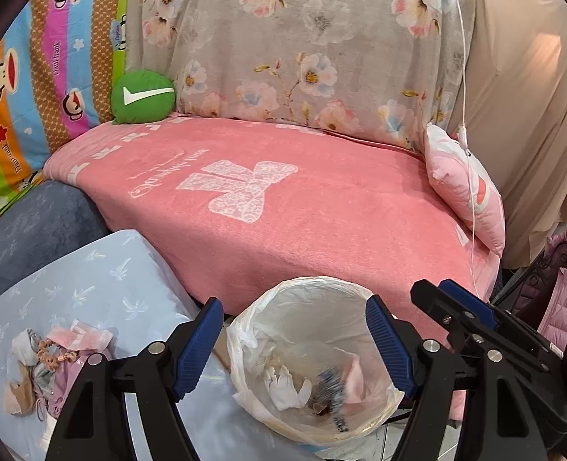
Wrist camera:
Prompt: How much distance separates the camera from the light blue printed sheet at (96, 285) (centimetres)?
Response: 31.1 cm

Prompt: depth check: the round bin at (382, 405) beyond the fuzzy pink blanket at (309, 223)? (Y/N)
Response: N

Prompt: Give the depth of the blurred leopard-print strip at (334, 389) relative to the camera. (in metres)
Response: 0.385 m

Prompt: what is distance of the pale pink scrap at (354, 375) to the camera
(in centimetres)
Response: 38.2 cm

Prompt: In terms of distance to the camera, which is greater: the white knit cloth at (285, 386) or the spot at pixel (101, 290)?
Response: the white knit cloth at (285, 386)

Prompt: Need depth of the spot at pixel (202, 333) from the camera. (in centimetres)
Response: 9.5 cm

